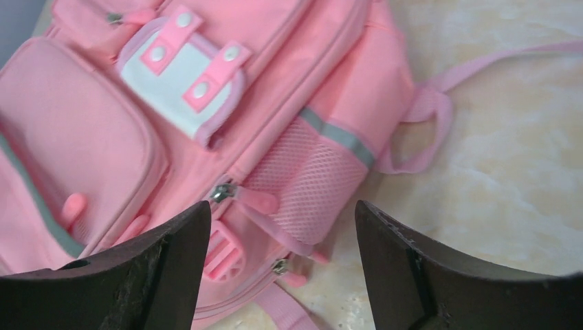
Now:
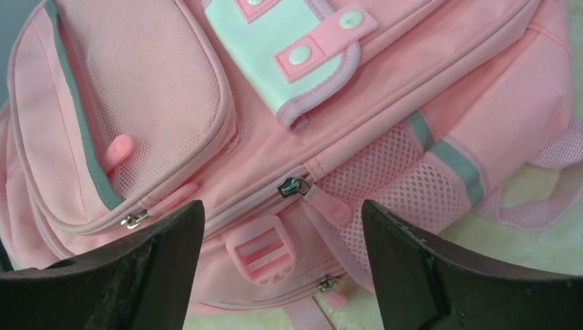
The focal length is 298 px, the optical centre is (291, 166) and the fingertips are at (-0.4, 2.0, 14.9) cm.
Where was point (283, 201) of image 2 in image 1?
[219, 207]
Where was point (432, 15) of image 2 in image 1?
[293, 34]
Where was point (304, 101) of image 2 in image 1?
[212, 123]
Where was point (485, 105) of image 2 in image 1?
[349, 88]
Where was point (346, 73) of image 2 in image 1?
[237, 93]
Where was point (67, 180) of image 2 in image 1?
[31, 247]
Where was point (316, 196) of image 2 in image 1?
[243, 195]
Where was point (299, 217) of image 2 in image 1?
[237, 216]
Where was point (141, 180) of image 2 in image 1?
[98, 225]
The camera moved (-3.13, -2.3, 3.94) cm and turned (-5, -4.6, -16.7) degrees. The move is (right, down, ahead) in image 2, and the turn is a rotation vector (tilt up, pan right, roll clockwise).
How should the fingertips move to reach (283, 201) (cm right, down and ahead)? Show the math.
Match in image 1: (219, 207)
Lens distortion: small
Without the rotation = (219, 207) rotated by (5, 4.6, 16.7) degrees = (239, 162)
Shift in x = 239 - 283 = -44 px
Pixels from centre = 239 - 291 = -52 px
Depth = (focal length · move right - pixels from centre · move ahead) / shift = (298 · (-3.13) - (-52) · 3.94) / (-44) = (-932.74 - (-204.88)) / (-44) = -727.86 / (-44) = 16.5 cm
Right of the camera = (x - centre x) · depth / focal length = (283 - 291) · 16.5 / 298 = -0.4 cm
Down from the camera = (y - centre y) · depth / focal length = (201 - 166) · 16.5 / 298 = 1.9 cm
Offset = (right, down, depth) - fingertips = (-0.4, 1.9, 16.5) - (-0.4, 2.0, 14.9) = (0.0, -0.1, 1.6) cm
Is that point where the fingertips would close? maybe
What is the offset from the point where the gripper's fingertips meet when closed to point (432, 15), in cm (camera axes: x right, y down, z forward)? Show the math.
Match in image 1: (293, 34)
Lens distortion: small
Without the rotation = (293, 34) rotated by (5, 4.6, 16.7) degrees = (361, 11)
Shift in x = 361 - 432 = -71 px
Pixels from centre = 361 - 291 = 70 px
Depth = (focal length · move right - pixels from centre · move ahead) / shift = (298 · (-3.13) - 70 · 3.94) / (-71) = (-932.74 - 275.8) / (-71) = -1208.54 / (-71) = 17.0 cm
Right of the camera ≈ 8.1 cm
Down from the camera ≈ -8.8 cm
Offset = (right, down, depth) - fingertips = (8.1, -8.8, 17.0) - (-0.4, 2.0, 14.9) = (8.5, -10.8, 2.1) cm
Is that point where the fingertips would close? no
